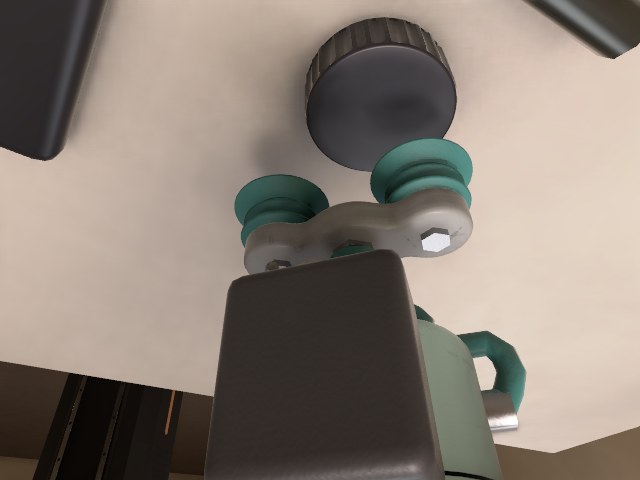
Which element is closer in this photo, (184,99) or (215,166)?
(184,99)

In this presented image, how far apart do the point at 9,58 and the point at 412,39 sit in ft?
0.41

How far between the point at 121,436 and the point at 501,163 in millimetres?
793

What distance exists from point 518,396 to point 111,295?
0.795 ft

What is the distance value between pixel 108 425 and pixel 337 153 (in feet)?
2.64

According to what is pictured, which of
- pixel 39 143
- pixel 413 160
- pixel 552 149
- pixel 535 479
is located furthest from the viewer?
pixel 535 479

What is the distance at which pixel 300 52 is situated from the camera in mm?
159

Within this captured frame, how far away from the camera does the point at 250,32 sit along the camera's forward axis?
0.502 feet

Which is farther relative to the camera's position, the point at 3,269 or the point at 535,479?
the point at 535,479

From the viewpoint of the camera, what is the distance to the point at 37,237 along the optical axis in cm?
23.1

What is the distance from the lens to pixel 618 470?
1682 millimetres

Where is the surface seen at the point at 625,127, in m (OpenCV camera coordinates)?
(0.125, -0.046, 0.186)

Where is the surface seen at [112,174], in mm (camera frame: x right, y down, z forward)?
(-91, -29, 200)

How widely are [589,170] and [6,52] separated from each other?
0.23m

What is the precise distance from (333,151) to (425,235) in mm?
57

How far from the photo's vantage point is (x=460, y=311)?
11.67 inches

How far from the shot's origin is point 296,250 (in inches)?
5.37

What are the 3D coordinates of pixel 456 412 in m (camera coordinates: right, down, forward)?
(0.026, 0.032, 0.086)

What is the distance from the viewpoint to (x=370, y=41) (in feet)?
0.46

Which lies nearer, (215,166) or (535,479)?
(215,166)

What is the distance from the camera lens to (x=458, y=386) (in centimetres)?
9.0

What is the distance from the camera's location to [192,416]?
8.967ft

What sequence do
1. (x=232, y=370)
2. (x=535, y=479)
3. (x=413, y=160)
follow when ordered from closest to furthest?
1. (x=232, y=370)
2. (x=413, y=160)
3. (x=535, y=479)
